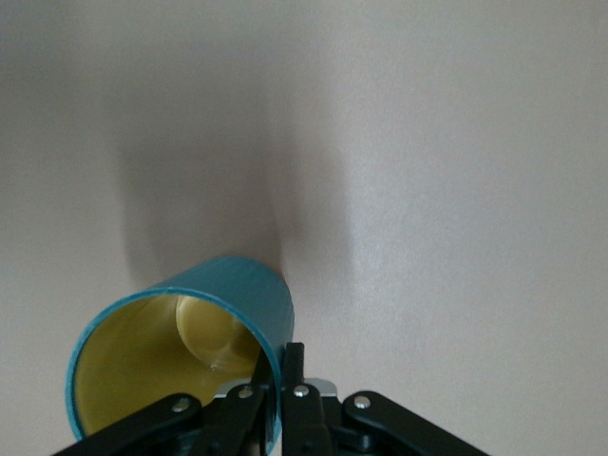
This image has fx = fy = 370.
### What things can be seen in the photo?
A cup, a black gripper, a plain pale surface

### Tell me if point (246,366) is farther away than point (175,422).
Yes.

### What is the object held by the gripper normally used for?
Holding drinks

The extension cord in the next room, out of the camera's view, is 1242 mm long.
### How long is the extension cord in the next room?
The extension cord is 1242 mm long.

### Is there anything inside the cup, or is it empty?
The cup looks empty.

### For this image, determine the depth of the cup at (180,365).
19.9 cm.

